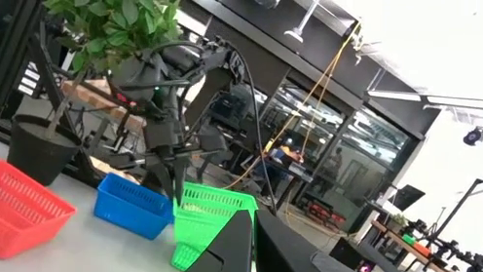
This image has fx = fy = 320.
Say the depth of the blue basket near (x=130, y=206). 64.0 cm.
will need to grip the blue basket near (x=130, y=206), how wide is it 15.2 cm.
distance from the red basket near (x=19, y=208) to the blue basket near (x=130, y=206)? 18.8 cm.
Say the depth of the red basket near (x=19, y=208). 52.9 cm.
